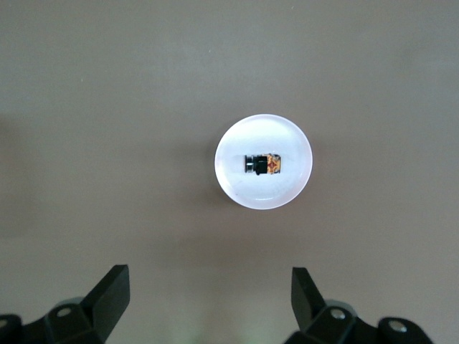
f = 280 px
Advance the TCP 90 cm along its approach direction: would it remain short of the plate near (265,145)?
no

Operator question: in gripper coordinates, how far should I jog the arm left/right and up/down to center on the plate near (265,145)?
0.080 m right / 0.070 m up

